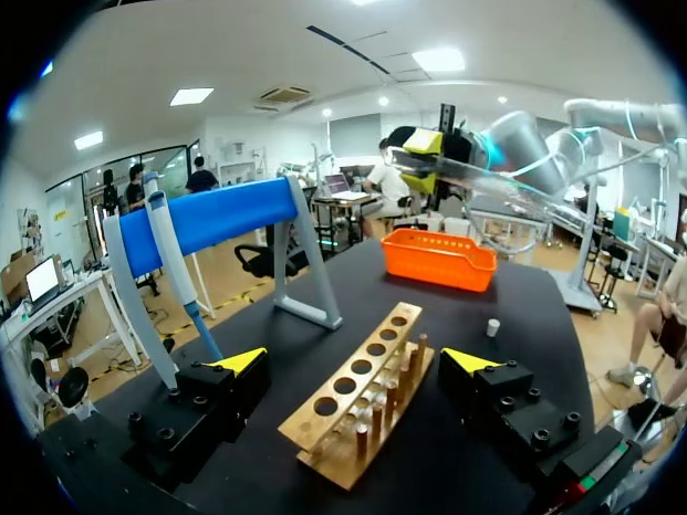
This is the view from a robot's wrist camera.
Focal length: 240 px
more remote of pixel 487,117 and pixel 466,283 ... pixel 487,117
pixel 553,234 distance from lens ... 2.90 metres
camera depth of pixel 241,132 ... 4.12 metres
